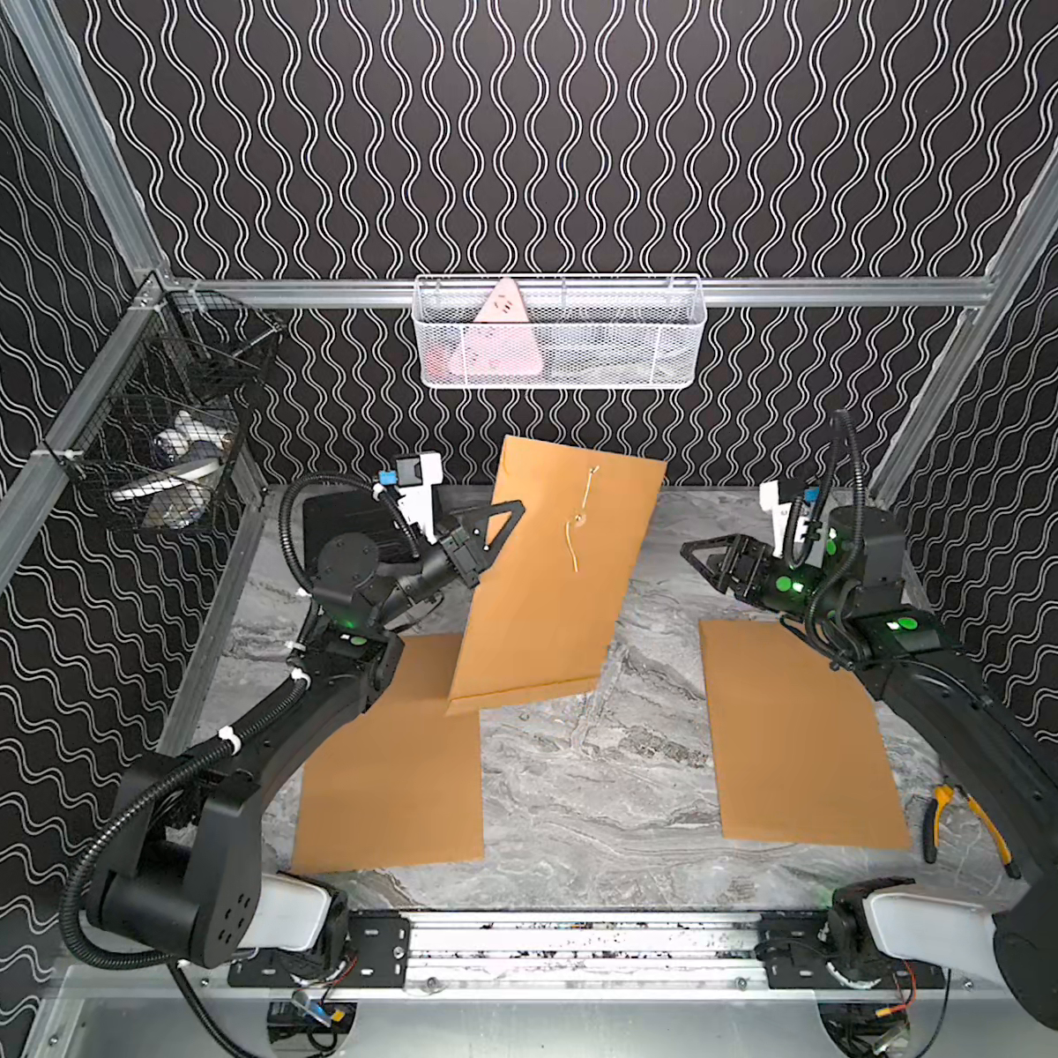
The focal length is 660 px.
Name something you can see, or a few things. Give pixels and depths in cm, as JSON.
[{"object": "yellow handled pliers", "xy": [930, 845], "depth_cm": 82.0}, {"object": "pink triangular board", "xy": [500, 342], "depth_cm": 87.9}, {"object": "white wire mesh basket", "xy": [655, 335], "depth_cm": 87.2}, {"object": "black wire mesh basket", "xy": [154, 441], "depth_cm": 85.6}, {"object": "white object in black basket", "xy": [189, 453], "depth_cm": 88.2}]
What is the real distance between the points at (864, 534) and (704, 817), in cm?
45.6
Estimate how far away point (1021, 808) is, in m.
0.460
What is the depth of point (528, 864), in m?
0.824
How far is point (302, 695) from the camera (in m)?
0.555
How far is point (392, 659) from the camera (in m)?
0.661
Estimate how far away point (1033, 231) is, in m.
0.865
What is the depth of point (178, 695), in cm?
101.8
